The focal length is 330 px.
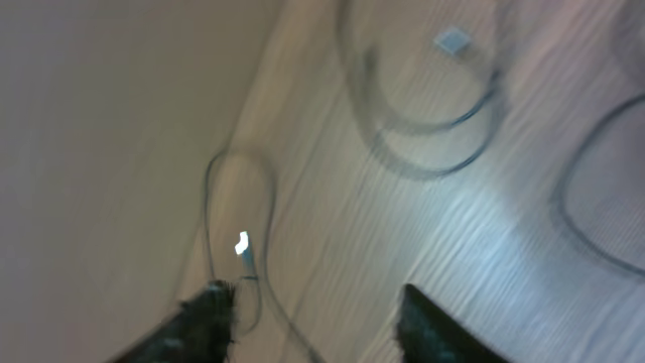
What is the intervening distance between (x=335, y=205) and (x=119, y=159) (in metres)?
0.311

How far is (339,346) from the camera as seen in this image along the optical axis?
45.2cm

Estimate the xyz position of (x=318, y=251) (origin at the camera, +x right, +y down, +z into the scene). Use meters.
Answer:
(-0.001, 0.104, 0.476)

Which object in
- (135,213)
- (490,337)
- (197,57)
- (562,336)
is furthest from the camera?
(135,213)

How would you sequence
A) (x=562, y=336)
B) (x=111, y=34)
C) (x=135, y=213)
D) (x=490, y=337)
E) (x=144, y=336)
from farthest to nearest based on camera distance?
(x=144, y=336), (x=135, y=213), (x=111, y=34), (x=490, y=337), (x=562, y=336)

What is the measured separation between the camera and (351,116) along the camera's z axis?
0.455 metres

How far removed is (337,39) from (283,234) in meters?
0.302

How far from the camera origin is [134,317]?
24.50 inches

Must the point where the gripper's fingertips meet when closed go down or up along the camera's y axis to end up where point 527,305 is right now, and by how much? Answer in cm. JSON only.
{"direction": "down", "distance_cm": 9.4}

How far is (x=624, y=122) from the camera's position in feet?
0.978

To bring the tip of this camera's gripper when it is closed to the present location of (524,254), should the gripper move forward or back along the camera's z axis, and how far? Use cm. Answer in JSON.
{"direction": "forward", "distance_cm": 24.2}

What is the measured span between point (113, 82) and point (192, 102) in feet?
0.373

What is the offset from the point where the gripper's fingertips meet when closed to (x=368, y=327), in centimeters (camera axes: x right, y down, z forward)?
(6.4, 15.8, 33.4)

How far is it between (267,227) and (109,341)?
1.276 ft

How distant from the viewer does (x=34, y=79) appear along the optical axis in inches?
13.68

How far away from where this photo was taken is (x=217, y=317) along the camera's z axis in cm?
8.2

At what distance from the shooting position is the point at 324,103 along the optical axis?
481 millimetres

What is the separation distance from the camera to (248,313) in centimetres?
54.9

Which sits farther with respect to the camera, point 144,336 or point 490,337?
point 144,336

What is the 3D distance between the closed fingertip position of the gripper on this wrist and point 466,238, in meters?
0.321

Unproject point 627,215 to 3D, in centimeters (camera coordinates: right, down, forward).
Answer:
(28.0, 3.2, 29.4)

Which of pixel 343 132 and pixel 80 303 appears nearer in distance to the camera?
pixel 343 132

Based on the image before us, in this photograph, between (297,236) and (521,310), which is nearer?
(521,310)

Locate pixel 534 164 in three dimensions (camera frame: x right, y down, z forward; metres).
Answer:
(0.222, -0.016, 0.335)

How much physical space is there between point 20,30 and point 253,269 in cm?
41.6

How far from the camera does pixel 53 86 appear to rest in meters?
0.363

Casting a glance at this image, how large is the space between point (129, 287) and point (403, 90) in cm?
56.7
